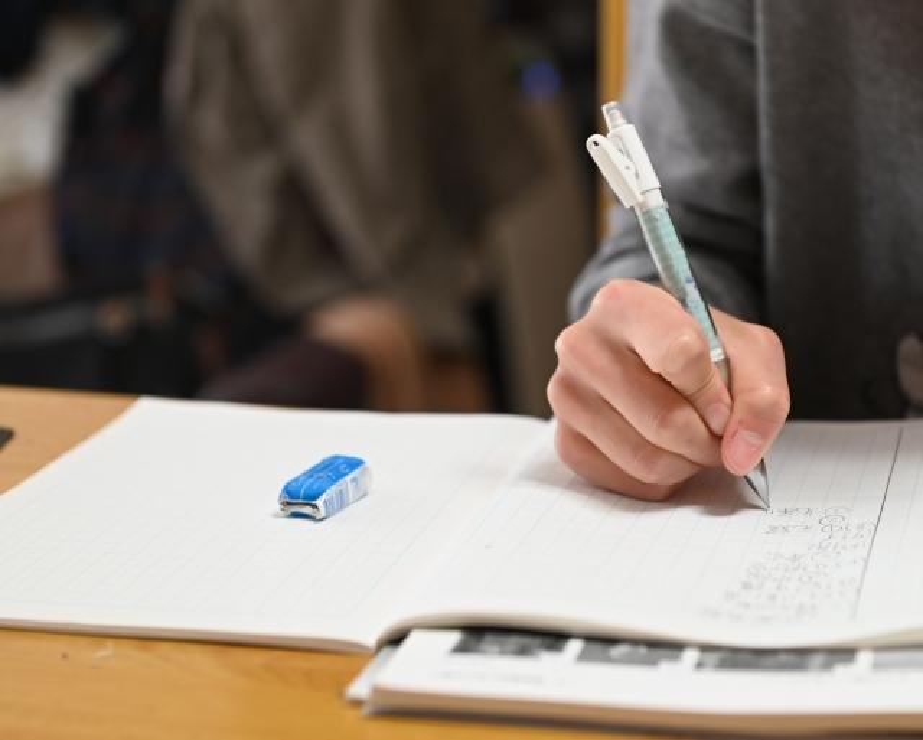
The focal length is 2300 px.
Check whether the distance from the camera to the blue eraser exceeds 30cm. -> Yep.
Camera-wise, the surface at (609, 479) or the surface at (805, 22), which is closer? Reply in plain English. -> Between the surface at (609, 479) and the surface at (805, 22), the one more in the foreground is the surface at (609, 479).
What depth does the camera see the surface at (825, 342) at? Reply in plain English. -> The image puts the surface at (825, 342) at a depth of 97.9cm.
